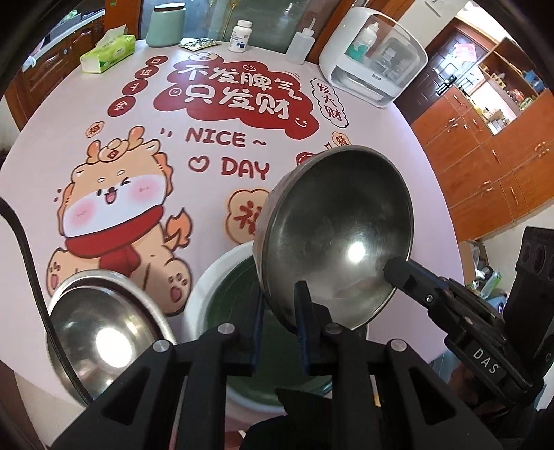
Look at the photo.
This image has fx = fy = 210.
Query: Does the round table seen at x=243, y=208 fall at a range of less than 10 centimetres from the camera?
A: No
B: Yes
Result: A
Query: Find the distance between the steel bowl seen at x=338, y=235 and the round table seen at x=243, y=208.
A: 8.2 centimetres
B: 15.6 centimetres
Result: B
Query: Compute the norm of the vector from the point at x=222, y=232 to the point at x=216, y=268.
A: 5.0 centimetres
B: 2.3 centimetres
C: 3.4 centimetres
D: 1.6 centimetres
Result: A
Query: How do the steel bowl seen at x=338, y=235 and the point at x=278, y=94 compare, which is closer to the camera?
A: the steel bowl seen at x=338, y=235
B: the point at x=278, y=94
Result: A
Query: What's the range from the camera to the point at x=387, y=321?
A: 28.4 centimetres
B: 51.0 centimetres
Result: A
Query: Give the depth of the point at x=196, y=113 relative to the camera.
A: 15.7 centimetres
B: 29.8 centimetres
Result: B
